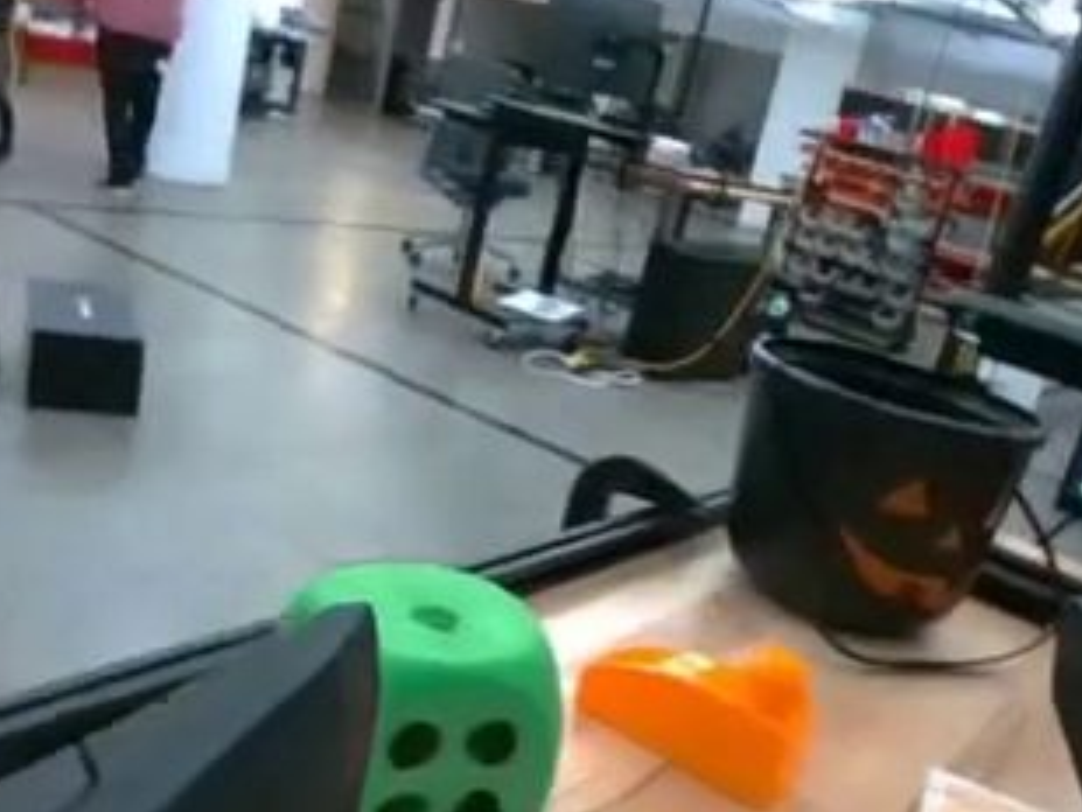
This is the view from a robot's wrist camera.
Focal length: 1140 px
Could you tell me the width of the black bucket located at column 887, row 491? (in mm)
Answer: 147 mm
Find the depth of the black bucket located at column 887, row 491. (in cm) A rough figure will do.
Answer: 59 cm
